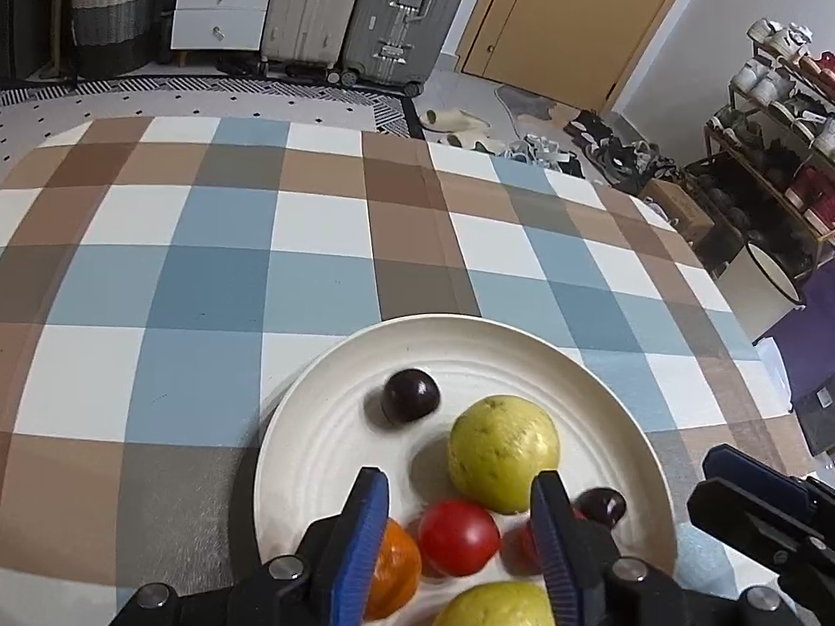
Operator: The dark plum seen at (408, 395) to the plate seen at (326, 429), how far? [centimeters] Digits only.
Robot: 3.9
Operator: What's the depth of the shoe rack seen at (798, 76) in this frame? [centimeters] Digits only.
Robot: 101.2
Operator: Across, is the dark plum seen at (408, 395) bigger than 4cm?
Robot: No.
